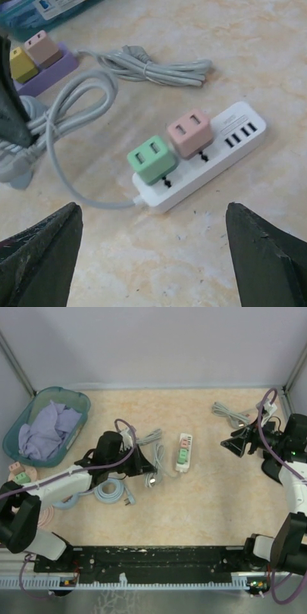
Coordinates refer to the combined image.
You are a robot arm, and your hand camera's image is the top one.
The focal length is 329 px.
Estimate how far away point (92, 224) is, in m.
0.417
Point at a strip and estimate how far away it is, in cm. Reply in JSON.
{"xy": [199, 166], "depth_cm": 36.4}
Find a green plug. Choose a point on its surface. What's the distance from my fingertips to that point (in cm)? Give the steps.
Where the fingertips would meet: pixel (156, 209), depth ≈ 14.9 cm
Green plug: pixel (151, 159), depth ≈ 32.2 cm
Ahead = object depth - fingertip depth = 32.2 - 14.9 = 17.3 cm
Right of the fingertips ≈ -0.9 cm
Down from the fingertips ≈ -2.5 cm
Straight-line distance = √(ahead² + right² + down²) = √(17.3² + (-0.9)² + (-2.5)²) = 17.5 cm
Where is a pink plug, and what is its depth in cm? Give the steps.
Location: (190, 132)
Opposite edges: (173, 145), (209, 120)
Size in the image = √((209 - 173)² + (145 - 120)²) = 44 px
True size ≈ 4.4 cm
Depth = focal length · true size / size in the image = 329 · 4.4 / 44 = 32.9 cm
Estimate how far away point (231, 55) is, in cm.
46.6
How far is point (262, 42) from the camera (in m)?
0.458
